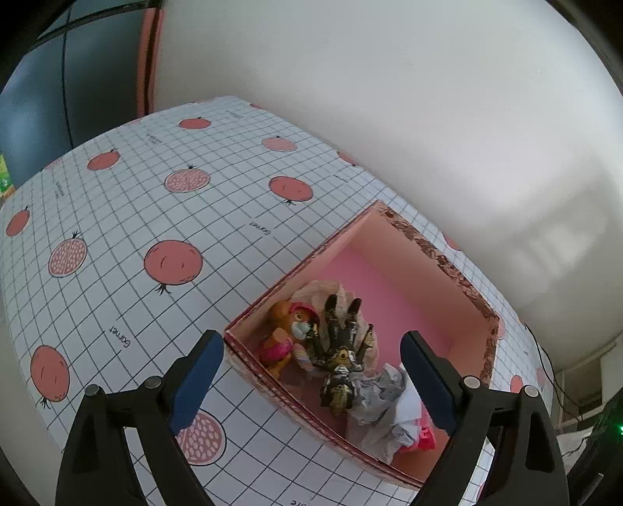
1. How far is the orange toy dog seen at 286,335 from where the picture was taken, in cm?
17.6 cm
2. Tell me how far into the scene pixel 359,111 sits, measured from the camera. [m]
0.442 m
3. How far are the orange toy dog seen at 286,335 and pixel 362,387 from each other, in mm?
73 mm
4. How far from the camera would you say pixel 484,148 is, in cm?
33.4 cm
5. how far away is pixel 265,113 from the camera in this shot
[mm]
503 mm
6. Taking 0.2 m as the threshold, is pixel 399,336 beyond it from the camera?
Yes
